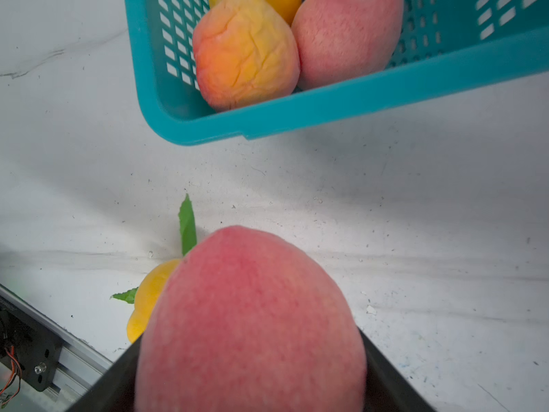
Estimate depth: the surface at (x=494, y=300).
That's 20 centimetres.
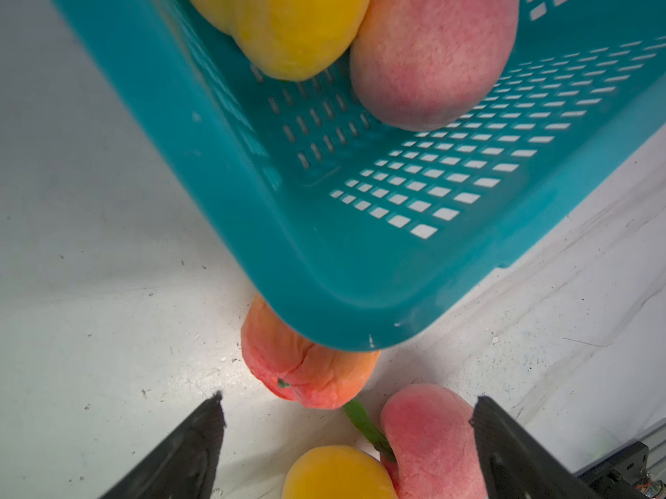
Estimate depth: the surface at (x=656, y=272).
That's 32 centimetres.
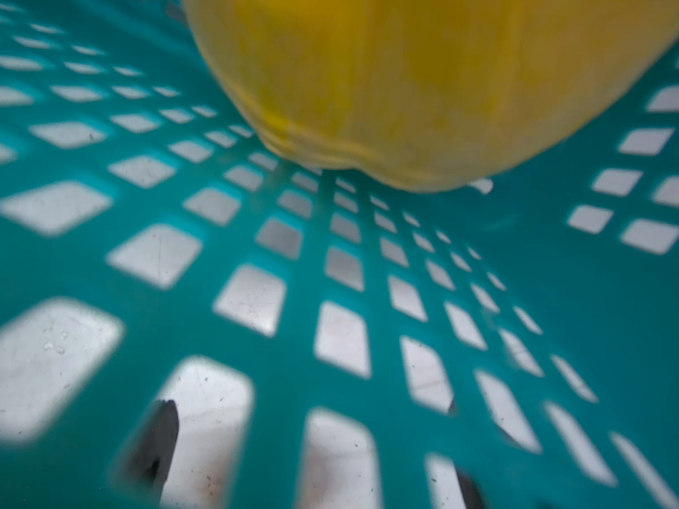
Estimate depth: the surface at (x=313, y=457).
That's 15 centimetres.
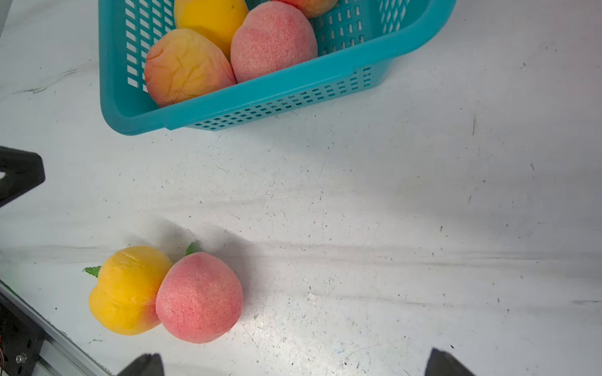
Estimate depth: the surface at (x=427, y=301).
That's 23 centimetres.
